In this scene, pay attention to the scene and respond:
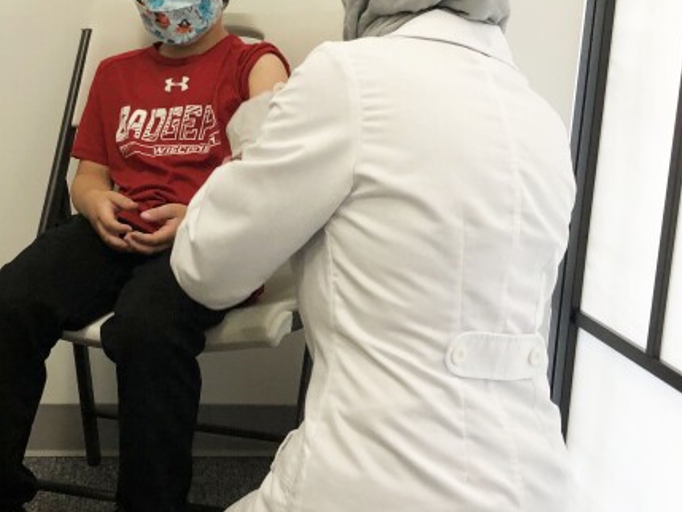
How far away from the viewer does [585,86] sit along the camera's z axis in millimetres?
1725

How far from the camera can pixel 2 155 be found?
1839mm

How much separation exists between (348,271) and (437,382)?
0.16 m

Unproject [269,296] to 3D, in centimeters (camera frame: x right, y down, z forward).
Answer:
(-11, 6, 147)

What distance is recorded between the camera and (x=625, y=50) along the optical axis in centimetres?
163

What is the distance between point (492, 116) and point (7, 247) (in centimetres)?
113

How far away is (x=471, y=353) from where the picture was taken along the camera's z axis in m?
1.10

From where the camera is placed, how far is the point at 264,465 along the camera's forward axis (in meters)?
2.01

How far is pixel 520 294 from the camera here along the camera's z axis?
1132mm

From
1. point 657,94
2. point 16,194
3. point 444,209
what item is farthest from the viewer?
point 16,194

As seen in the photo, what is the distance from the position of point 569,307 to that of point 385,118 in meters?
0.82

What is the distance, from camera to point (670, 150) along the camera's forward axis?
1479 millimetres

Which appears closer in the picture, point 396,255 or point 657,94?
point 396,255

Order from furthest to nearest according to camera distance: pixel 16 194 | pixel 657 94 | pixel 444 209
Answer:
pixel 16 194
pixel 657 94
pixel 444 209

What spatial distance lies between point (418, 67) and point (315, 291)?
0.28m

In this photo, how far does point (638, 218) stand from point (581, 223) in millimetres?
164

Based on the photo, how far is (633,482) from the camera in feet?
5.15

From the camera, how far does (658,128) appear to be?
4.98 ft

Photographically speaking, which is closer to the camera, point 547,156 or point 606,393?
point 547,156

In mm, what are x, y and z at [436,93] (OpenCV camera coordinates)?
(102, -177, 1080)

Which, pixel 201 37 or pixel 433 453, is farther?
pixel 201 37

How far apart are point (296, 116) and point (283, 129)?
2 centimetres

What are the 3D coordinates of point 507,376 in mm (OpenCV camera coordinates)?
(185, 135, 1127)
